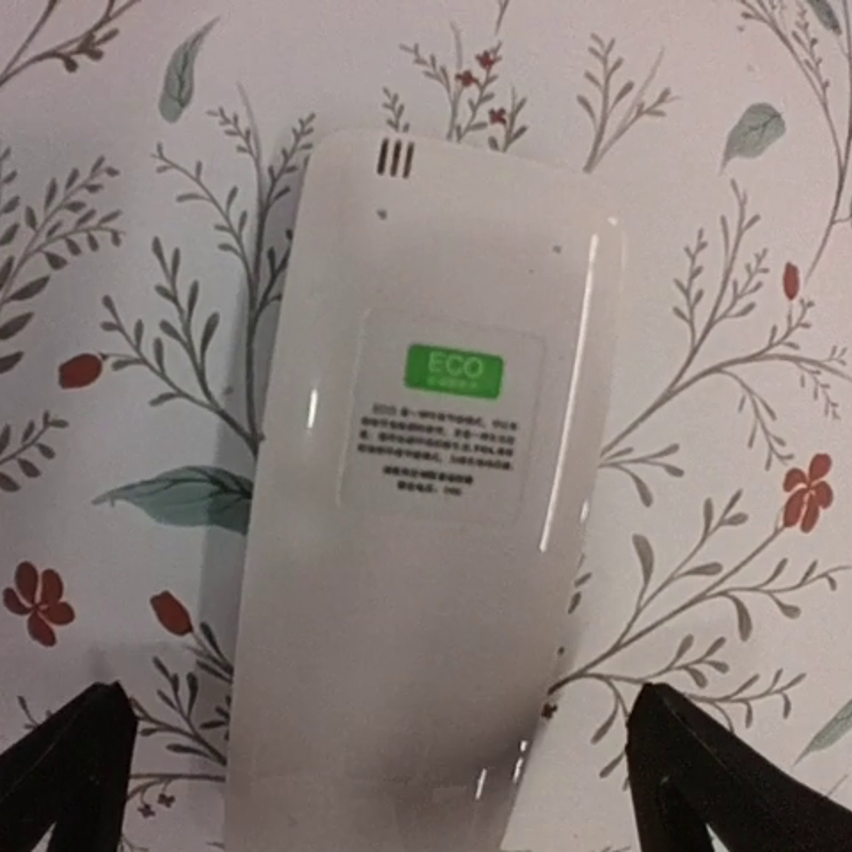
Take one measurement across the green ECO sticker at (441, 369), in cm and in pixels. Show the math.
Actual size ≈ 1.4 cm
Edges: (407, 365), (500, 378)
Size in pixels = sqrt((500 - 407)^2 + (378 - 365)^2) = 94 px
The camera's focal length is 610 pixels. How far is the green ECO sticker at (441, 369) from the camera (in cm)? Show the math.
Distance from the camera = focal length * actual size / size in pixels = 610 * 1.4 / 94 = 9.1 cm
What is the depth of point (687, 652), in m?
0.114
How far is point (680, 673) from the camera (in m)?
0.114
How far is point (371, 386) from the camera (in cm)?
9.0
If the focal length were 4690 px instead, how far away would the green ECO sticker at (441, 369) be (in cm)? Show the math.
Distance from the camera = focal length * actual size / size in pixels = 4690 * 1.4 / 94 = 69.9 cm
